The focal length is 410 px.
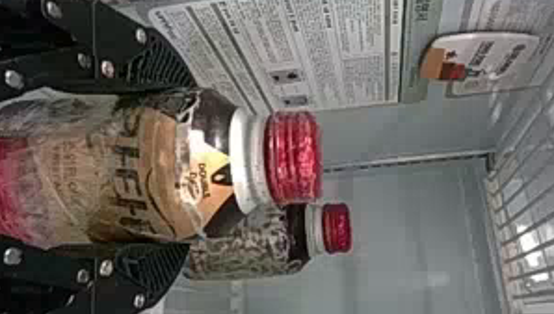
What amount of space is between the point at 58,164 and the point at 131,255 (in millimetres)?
41

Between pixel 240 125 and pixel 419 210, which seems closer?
pixel 240 125

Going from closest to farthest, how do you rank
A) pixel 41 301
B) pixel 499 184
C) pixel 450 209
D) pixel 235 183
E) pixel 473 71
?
pixel 41 301 → pixel 235 183 → pixel 473 71 → pixel 499 184 → pixel 450 209

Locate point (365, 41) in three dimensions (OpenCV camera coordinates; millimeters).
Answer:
(55, -71, 245)

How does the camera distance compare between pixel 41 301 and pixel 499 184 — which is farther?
pixel 499 184

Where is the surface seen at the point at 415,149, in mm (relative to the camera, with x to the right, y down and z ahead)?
(140, -8, 395)

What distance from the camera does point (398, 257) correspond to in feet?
1.39

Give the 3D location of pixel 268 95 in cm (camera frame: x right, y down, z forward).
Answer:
(-0.5, -4.6, 30.7)

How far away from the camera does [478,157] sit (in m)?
0.41

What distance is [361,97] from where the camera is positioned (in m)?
0.31

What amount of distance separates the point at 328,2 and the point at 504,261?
1.013 feet

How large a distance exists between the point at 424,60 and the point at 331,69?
0.202 ft

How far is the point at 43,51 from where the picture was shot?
0.413 ft

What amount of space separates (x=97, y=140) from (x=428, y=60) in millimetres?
200

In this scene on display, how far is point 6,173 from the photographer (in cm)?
15.0

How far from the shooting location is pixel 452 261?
407 mm

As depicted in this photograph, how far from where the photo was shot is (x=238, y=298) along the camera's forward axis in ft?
1.43

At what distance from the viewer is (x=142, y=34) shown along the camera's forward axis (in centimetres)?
14.9

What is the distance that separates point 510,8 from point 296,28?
0.398 ft

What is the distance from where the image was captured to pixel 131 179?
13.8 centimetres

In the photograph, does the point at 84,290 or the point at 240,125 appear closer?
the point at 84,290

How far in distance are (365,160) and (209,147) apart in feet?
1.01

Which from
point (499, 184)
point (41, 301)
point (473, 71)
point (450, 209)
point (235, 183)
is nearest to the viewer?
point (41, 301)
